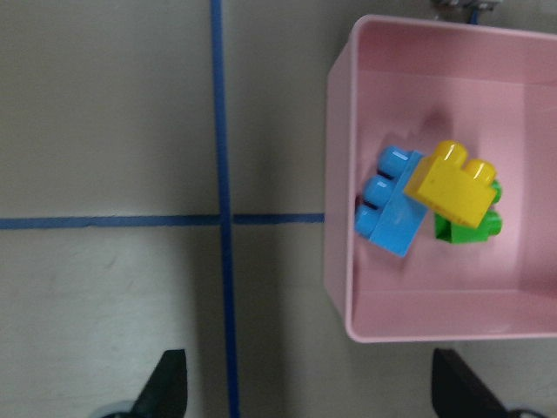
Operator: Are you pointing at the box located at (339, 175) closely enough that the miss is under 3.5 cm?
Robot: No
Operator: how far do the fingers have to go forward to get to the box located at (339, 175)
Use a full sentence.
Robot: Moving straight along its axis, the tool tip reaches the level of the box located at (339, 175) after 18.0 cm.
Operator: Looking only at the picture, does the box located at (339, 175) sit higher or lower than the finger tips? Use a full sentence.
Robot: In the picture, the box located at (339, 175) appears higher than the finger tips.
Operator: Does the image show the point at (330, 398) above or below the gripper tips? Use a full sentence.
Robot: The point at (330, 398) appears below the gripper tips in the image.
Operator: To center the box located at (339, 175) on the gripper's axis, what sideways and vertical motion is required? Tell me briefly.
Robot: You'd move 3.5 cm right and 6.6 cm up.
